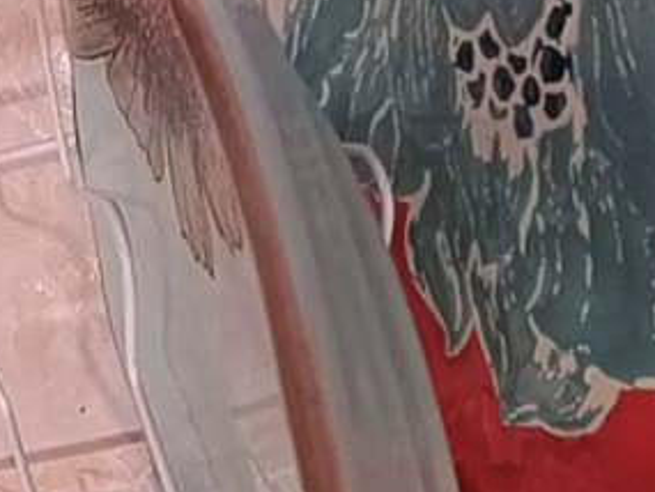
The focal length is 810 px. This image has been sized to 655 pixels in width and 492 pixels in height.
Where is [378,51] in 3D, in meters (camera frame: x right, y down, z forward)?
(0.011, -0.046, 0.188)

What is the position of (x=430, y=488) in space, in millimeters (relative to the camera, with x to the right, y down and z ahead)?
(10, 25, 81)

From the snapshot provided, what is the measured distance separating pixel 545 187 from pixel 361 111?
0.067 m

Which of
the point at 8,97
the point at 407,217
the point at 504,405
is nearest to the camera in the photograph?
the point at 504,405

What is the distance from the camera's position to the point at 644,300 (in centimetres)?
13.0

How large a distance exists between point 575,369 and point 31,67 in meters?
0.178

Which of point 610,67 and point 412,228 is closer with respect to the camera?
point 610,67

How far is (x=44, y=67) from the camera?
0.767 ft

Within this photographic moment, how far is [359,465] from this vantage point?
71mm

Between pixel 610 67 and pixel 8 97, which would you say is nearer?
pixel 610 67

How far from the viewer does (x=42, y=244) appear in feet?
0.794

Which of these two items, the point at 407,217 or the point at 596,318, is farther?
the point at 407,217

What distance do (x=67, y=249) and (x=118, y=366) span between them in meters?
0.040

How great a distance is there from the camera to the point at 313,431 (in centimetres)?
7.0

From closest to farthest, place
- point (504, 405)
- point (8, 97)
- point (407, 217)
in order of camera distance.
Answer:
point (504, 405) → point (407, 217) → point (8, 97)

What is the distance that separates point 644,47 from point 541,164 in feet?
0.121

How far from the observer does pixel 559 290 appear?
0.500ft

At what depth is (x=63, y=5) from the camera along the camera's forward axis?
0.232m

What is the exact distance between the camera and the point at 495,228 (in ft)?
0.552

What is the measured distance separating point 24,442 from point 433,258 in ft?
0.491

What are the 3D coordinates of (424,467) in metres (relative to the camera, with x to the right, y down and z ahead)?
(0.010, 0.023, 0.081)

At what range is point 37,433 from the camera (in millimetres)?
250
